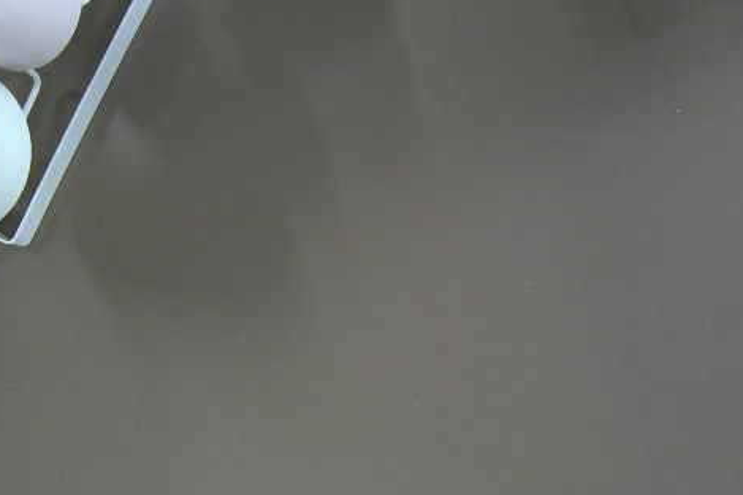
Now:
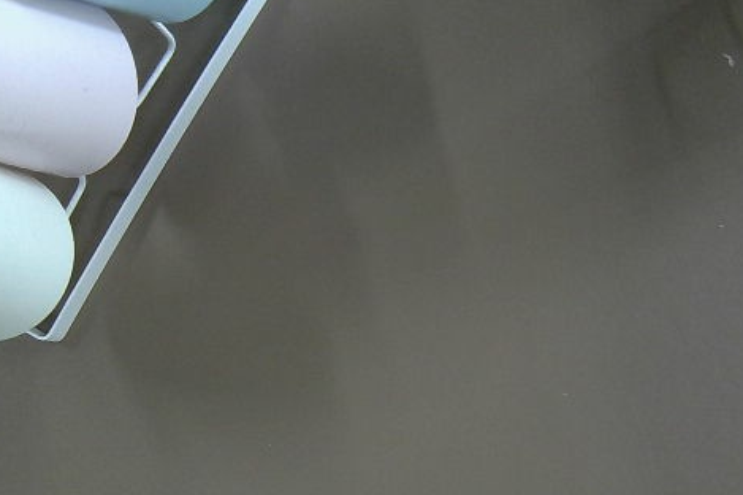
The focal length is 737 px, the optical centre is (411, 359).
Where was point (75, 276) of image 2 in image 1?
[35, 177]
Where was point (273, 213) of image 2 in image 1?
[232, 109]
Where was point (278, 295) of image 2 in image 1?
[241, 193]
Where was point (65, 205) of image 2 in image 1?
[22, 104]
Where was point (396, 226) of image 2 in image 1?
[356, 119]
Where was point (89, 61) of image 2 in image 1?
out of view
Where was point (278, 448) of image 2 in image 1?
[248, 343]
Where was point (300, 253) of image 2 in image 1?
[261, 149]
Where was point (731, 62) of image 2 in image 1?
out of view
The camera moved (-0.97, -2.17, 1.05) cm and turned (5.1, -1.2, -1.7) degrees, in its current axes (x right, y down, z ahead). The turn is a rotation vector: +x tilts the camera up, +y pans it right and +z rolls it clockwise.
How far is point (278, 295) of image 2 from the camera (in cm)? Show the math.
Same point in image 1: (241, 193)
Lens distortion: small
Without the rotation = (241, 193) rotated by (-5.1, 1.2, 1.7) degrees = (264, 257)
Disparity in y = 257 - 295 = -38 px
Pixels from centre = 257 - 359 = -102 px
Depth = (focal length * move down - pixels from centre * move ahead) / disparity = (737 * (-2.17) - (-102) * 1.05) / (-38) = (-1599.29 - (-107.1)) / (-38) = -1492.19 / (-38) = 39.3 cm
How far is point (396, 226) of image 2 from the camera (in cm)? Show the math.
Same point in image 1: (356, 119)
Lens distortion: small
Without the rotation = (356, 119) rotated by (-5.1, 1.2, 1.7) degrees = (379, 189)
Disparity in y = 189 - 226 = -37 px
Pixels from centre = 189 - 359 = -170 px
Depth = (focal length * move down - pixels from centre * move ahead) / disparity = (737 * (-2.17) - (-170) * 1.05) / (-37) = (-1599.29 - (-178.5)) / (-37) = -1420.79 / (-37) = 38.4 cm
